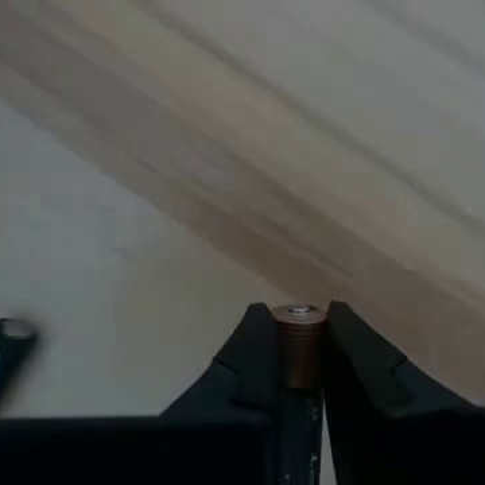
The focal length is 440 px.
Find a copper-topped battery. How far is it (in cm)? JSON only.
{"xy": [301, 318], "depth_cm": 9.4}
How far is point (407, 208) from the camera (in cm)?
13.6
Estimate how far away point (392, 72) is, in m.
0.13
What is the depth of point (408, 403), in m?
0.06
